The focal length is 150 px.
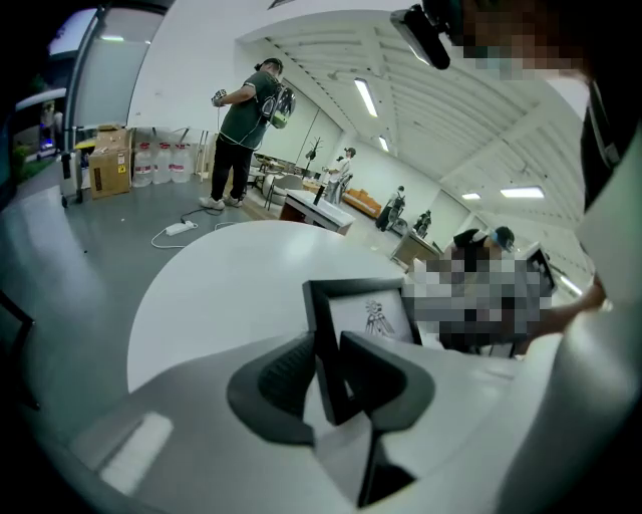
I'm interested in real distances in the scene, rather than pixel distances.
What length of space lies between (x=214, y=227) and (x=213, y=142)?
85.59 inches

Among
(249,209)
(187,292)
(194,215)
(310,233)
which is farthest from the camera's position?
(249,209)

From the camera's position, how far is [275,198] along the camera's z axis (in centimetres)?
283.3

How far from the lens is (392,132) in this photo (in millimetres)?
3174

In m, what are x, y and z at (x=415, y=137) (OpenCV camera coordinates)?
(2.288, -3.052, 2.918)

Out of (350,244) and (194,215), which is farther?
(194,215)

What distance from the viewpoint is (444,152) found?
267.8cm

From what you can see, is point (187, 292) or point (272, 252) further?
point (272, 252)

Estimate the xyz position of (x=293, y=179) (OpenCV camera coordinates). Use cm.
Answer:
(-48.1, -115.4, 208.1)

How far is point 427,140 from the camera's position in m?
2.699

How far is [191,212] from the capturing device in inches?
46.77

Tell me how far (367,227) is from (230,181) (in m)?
3.922

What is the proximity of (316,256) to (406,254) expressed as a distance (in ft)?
11.006

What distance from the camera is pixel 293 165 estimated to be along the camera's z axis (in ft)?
13.505

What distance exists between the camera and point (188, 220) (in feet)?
3.580

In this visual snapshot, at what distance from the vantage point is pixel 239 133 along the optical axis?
1.105 meters

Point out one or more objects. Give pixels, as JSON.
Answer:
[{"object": "standing person", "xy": [241, 120]}, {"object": "cardboard box", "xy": [107, 166]}]

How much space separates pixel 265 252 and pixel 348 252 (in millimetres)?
195
